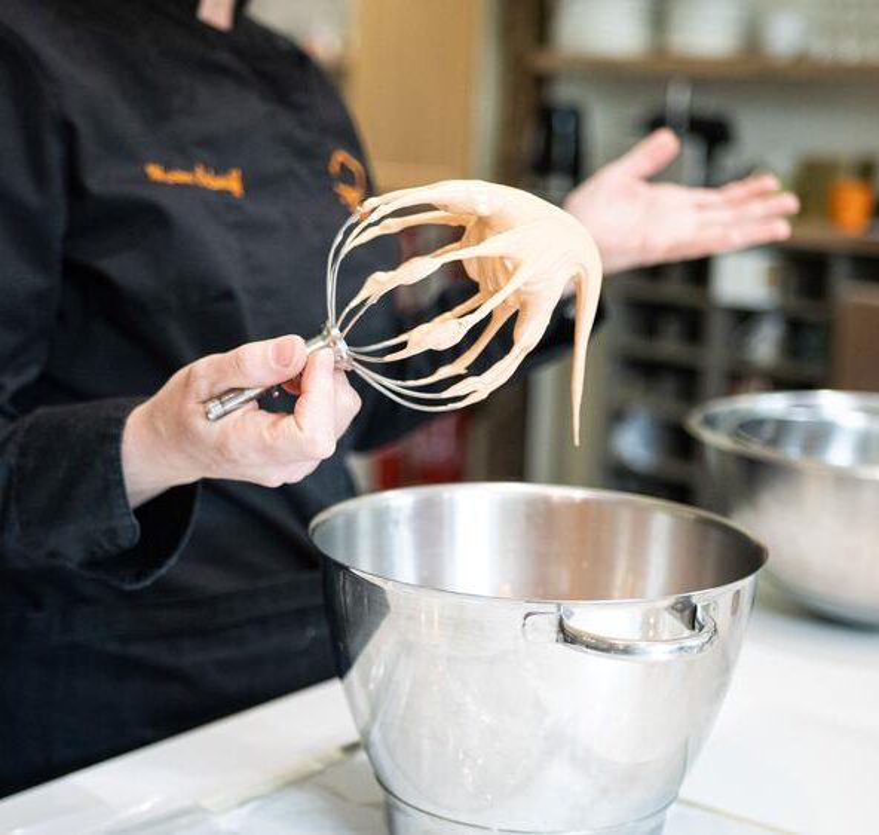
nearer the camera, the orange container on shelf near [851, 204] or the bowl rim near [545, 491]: the bowl rim
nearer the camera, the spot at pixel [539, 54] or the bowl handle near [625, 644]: the bowl handle near [625, 644]
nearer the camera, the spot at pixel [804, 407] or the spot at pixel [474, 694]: the spot at pixel [474, 694]
